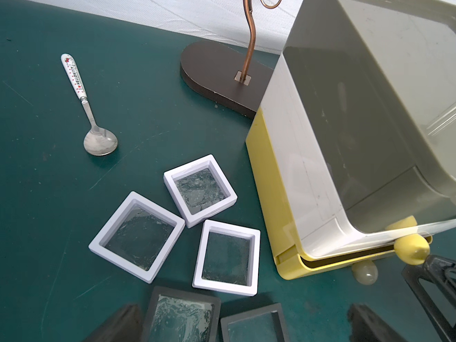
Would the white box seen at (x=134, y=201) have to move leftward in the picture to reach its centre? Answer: no
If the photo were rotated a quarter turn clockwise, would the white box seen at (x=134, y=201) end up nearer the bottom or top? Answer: top
